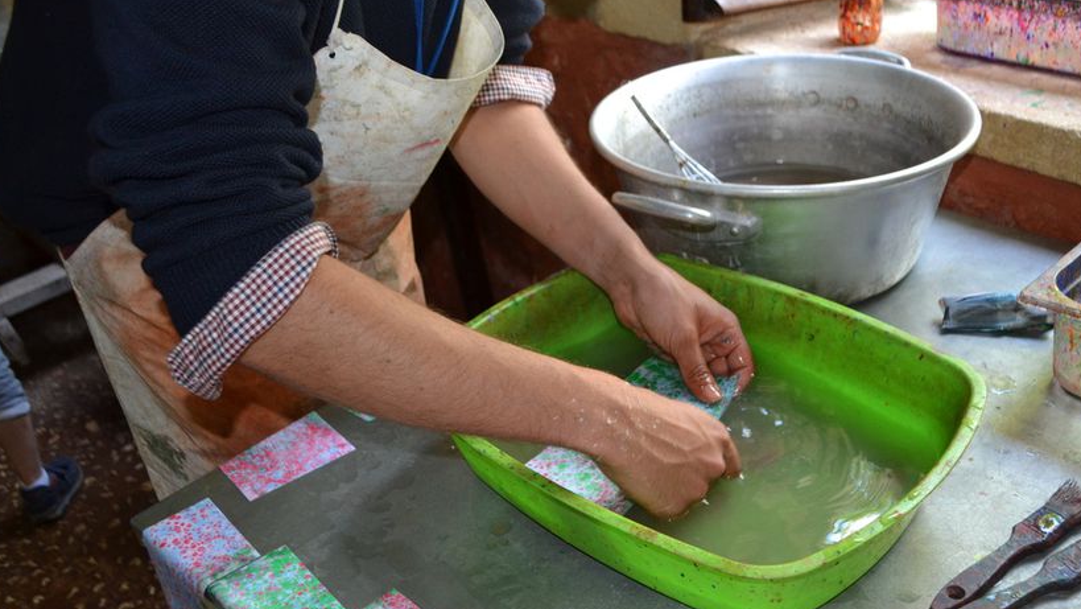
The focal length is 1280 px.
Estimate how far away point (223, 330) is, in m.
0.957
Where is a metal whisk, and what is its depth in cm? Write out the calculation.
Position in the image: (677, 151)
Edge pixels: (632, 95), (709, 182)
Size in the image = sqrt((709 - 632)^2 + (182 - 95)^2) = 116 px
Actual size: about 12.4 cm
Distance = focal length * actual size / size in the image = 1280 * 12.4 / 116 = 136.8 cm
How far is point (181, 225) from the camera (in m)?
0.945
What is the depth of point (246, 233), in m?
0.951
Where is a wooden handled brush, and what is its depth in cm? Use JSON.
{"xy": [1043, 581], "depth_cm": 102.0}
